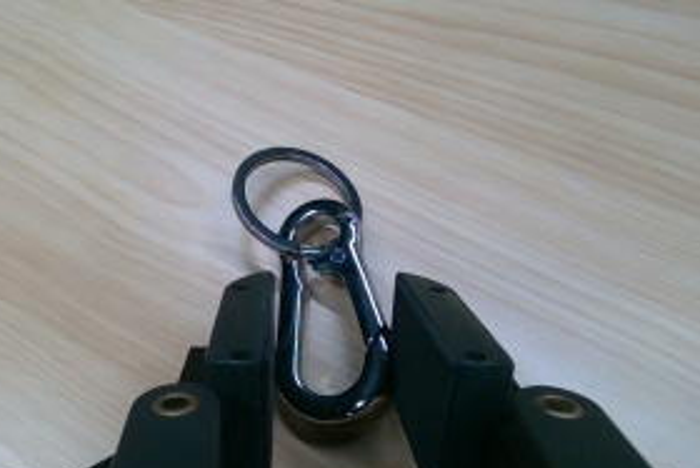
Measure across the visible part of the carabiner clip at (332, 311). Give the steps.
Real size ~ 4.4 cm
Opposite edges: (332, 201), (332, 424)
Apparent size = 424 - 201 = 223 px
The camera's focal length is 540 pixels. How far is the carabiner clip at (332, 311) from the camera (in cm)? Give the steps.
Distance = focal length * real size / apparent size = 540 * 4.4 / 223 = 10.7 cm
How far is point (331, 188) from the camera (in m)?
0.129
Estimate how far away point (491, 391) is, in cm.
7.2
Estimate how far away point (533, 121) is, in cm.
13.4
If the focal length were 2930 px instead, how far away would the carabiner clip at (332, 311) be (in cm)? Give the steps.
Distance = focal length * real size / apparent size = 2930 * 4.4 / 223 = 57.8 cm
